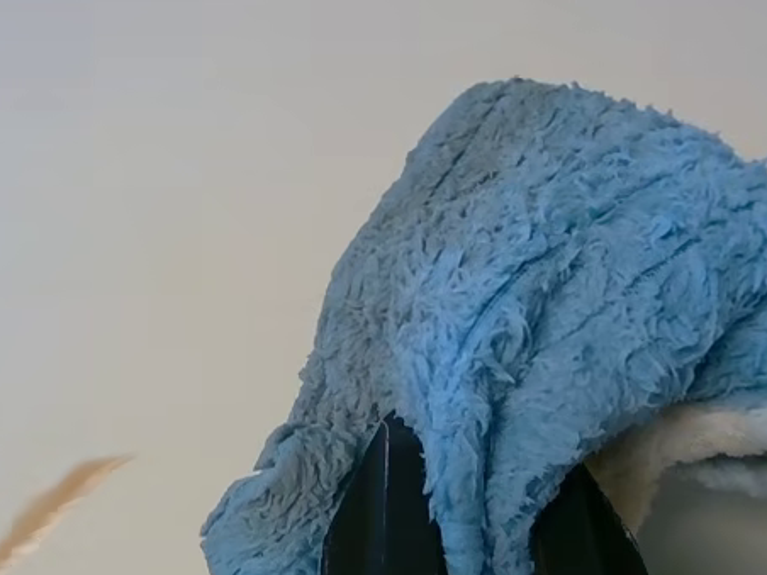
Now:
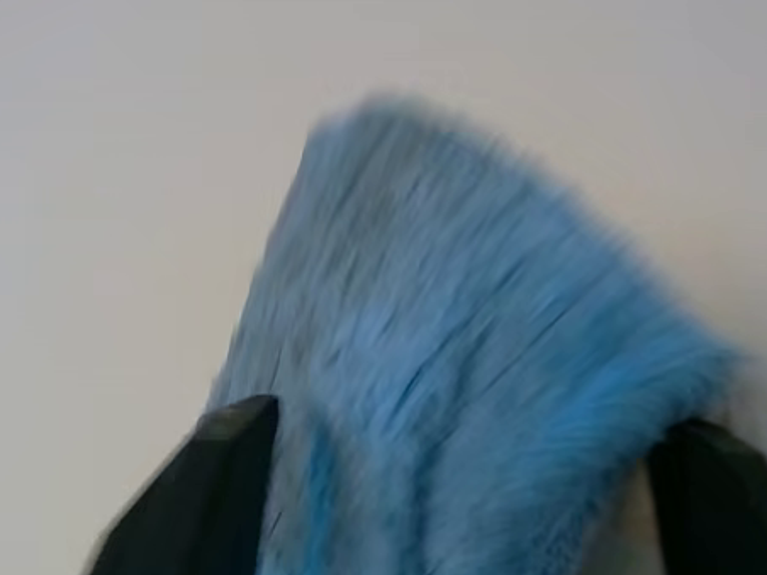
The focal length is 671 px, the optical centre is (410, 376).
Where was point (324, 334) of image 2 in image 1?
moved
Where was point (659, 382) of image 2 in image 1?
moved
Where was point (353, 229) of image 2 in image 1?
moved
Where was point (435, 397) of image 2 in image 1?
moved
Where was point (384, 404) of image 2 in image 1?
moved
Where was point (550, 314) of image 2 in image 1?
moved
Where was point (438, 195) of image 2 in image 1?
moved
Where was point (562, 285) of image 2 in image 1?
moved
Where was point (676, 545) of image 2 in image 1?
on the gripper
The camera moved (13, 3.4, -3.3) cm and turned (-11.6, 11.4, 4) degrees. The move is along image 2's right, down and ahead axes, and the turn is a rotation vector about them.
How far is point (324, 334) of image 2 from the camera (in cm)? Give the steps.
Same point in image 1: it moved, so can't triangulate
Depth ≈ 13.4 cm
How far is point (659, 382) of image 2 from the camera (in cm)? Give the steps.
Same point in image 1: it moved, so can't triangulate
Depth ≈ 11.2 cm
